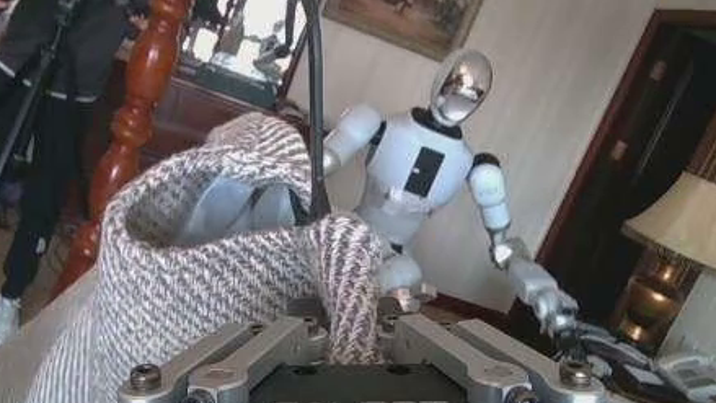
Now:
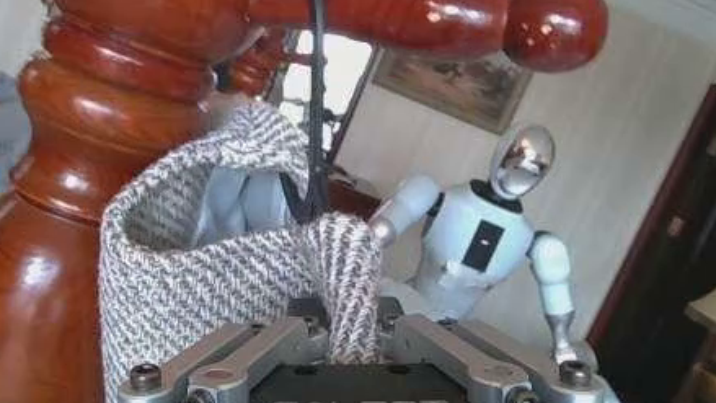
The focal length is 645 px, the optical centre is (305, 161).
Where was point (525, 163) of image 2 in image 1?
[463, 90]
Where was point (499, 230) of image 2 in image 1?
[440, 156]
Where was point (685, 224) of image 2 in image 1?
[628, 147]
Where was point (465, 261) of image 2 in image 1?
[407, 188]
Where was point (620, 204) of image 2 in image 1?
[567, 130]
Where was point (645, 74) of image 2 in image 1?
[591, 0]
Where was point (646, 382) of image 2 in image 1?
[590, 298]
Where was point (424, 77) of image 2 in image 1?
[375, 9]
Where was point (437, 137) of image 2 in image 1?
[389, 69]
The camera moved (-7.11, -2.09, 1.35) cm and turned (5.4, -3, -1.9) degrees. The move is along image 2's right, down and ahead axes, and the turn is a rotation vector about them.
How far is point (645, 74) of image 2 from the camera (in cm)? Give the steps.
In image 1: (591, 0)
Lens distortion: small
With the camera's turn undone = (591, 0) rotated by (-5.4, 3, 1.9) degrees = (631, 70)
Parallax in x = 631 - 645 = -14 px
Pixels from centre = 631 - 305 = 326 px
Depth = (focal length * move right - pixels from centre * move ahead) / parallax = (645 * (-7.11) - 326 * 1.35) / (-14) = (-4585.95 - 440.1) / (-14) = -5026.05 / (-14) = 359.0 cm
